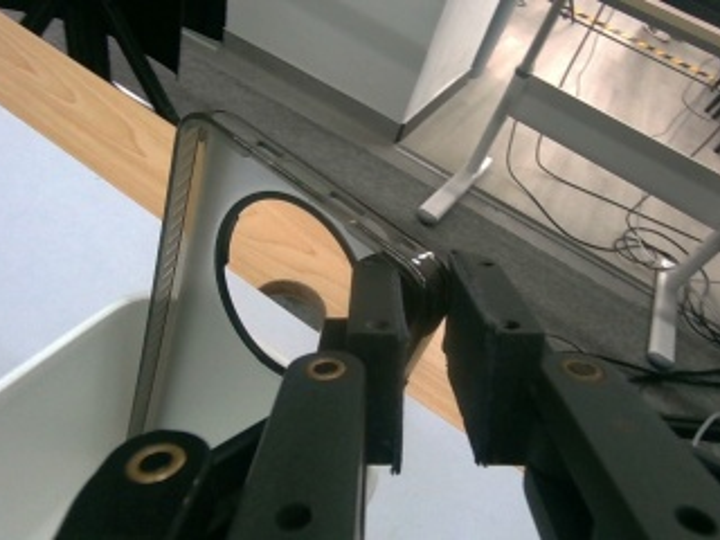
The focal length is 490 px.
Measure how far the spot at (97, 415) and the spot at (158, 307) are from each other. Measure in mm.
62 mm
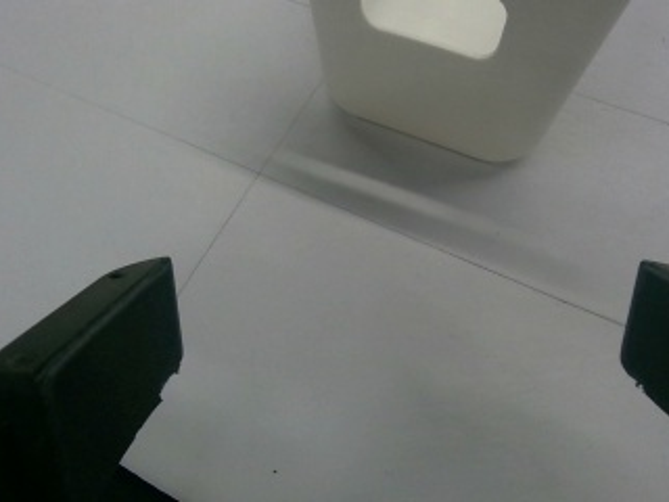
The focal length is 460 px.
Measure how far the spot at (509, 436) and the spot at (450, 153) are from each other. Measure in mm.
106 mm
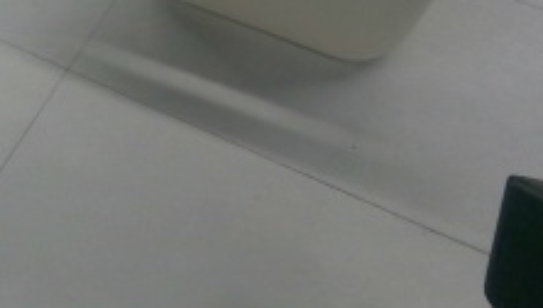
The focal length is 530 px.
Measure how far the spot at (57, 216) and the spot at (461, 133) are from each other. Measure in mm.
128 mm
